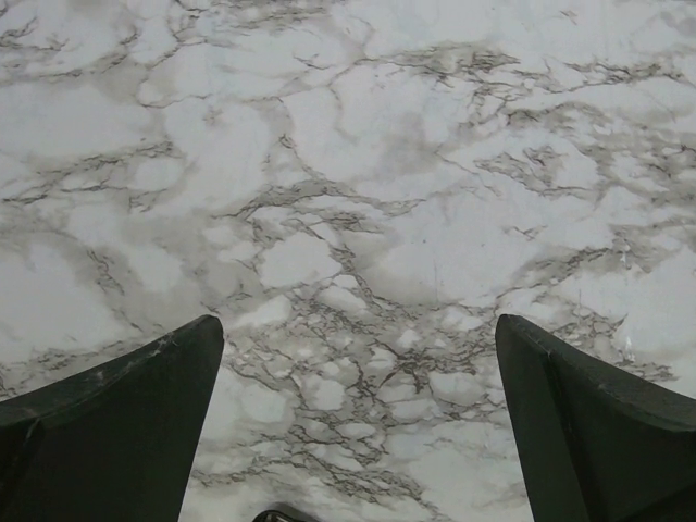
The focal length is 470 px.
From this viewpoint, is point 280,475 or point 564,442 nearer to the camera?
point 564,442

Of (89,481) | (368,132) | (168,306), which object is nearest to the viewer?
(89,481)

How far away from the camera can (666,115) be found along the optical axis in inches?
14.62

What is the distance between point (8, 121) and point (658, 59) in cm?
52.7

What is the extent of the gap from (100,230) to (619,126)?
41.2 centimetres

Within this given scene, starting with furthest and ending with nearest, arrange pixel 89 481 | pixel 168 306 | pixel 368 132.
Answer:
pixel 368 132, pixel 168 306, pixel 89 481

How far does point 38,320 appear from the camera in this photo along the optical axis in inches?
13.54

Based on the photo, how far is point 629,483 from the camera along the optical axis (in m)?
0.070

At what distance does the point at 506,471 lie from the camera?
1.044 ft

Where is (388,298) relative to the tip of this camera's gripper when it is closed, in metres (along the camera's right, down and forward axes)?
(0.026, 0.007, 0.195)

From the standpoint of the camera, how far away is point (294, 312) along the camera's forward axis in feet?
1.124

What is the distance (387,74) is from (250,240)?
173 millimetres

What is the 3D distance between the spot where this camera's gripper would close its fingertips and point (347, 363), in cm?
19.3

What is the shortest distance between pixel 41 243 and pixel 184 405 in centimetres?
29.9

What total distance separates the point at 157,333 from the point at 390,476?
0.628ft

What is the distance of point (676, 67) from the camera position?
1.248ft

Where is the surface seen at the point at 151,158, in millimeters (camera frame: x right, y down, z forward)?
(-148, -78, 368)

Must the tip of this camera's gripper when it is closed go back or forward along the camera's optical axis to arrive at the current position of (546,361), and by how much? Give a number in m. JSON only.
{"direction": "back", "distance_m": 0.045}

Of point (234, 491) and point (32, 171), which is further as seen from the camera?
point (32, 171)

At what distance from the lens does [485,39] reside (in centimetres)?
38.7

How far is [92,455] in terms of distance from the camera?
0.084m

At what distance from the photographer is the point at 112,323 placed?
343 mm

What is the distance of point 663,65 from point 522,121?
14.0 centimetres

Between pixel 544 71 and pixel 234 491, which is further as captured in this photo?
pixel 544 71

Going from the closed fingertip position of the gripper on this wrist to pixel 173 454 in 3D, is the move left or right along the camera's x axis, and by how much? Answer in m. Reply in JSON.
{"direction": "left", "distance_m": 0.046}

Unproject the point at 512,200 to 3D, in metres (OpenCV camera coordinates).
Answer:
(0.128, -0.047, 0.358)

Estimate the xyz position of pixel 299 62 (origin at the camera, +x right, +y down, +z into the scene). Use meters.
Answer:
(-0.038, -0.160, 0.383)
